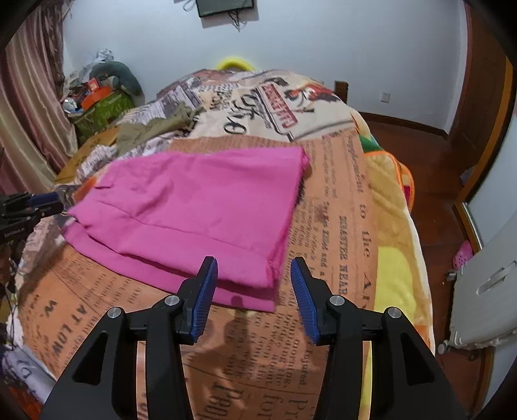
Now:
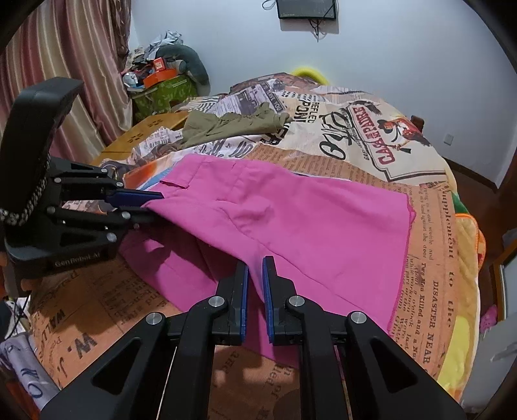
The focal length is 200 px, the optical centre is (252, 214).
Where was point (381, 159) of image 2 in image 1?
[285, 124]
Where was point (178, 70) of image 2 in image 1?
[112, 87]
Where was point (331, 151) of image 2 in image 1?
[233, 129]
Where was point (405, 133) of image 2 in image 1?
[310, 97]
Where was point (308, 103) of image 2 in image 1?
[222, 93]
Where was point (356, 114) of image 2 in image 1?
[265, 91]
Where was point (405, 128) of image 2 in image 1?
[311, 92]
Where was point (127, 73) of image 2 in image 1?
[65, 99]
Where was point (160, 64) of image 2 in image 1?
[94, 84]
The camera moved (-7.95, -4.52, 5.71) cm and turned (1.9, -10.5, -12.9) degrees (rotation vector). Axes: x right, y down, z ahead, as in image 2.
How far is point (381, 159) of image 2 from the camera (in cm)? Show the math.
In image 1: (285, 124)
Lens distortion: too large to triangulate
Depth ≈ 34.1 cm
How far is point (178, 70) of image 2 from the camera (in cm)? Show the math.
In image 1: (112, 87)
Lens distortion: too large to triangulate
Depth ≈ 127.9 cm
